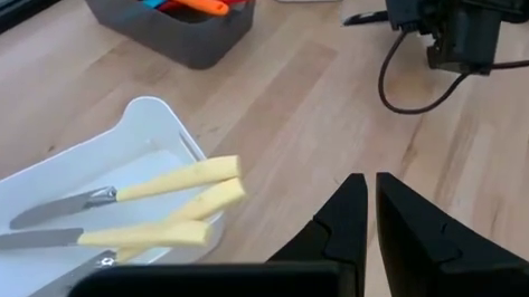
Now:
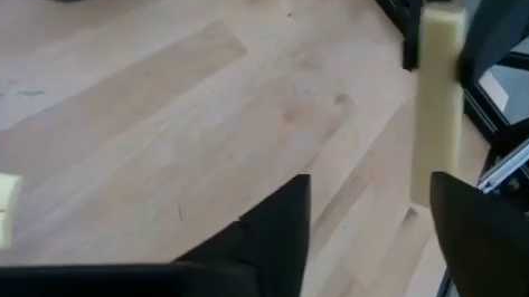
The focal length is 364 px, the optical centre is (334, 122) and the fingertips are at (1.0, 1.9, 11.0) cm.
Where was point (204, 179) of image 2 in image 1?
[343, 152]
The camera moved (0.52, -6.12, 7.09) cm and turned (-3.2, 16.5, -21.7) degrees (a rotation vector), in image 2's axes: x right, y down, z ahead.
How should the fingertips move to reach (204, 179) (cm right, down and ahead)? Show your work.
Same point in image 1: (343, 152)
Lens distortion: small
With the camera's turn undone = (343, 152) rotated by (3.2, -16.5, 21.7) degrees = (230, 114)
Disparity in y = 114 - 179 = -65 px
Pixels from centre = 114 - 122 = -8 px
Depth = (focal length * move down - pixels from centre * move ahead) / disparity = (364 * (-6.12) - (-8) * 7.09) / (-65) = (-2227.68 - (-56.72)) / (-65) = -2170.96 / (-65) = 33.4 cm
Right of the camera = (x - centre x) * depth / focal length = (204 - 334) * 33.4 / 364 = -11.9 cm
Down from the camera = (y - centre y) * depth / focal length = (179 - 122) * 33.4 / 364 = 5.2 cm
Offset = (right, down, depth) - fingertips = (-11.9, 5.2, 33.4) - (1.0, 1.9, 11.0) = (-12.9, 3.3, 22.4) cm
Between the fingers? no
